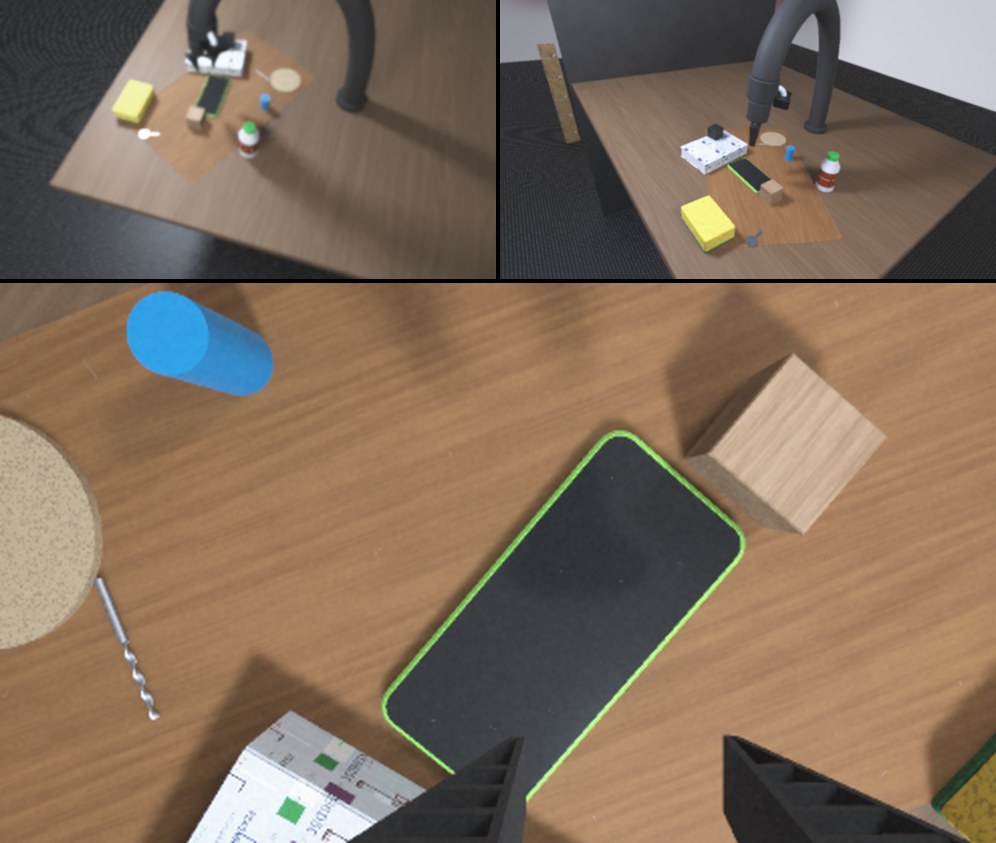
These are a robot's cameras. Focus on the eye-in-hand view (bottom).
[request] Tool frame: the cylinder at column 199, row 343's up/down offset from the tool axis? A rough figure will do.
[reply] Jog 4 inches up.
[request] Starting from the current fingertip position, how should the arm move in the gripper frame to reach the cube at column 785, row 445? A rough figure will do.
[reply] It's 2 inches to the right, 3 inches up and 3 inches forward.
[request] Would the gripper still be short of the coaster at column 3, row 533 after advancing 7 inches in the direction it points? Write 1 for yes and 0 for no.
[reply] 0
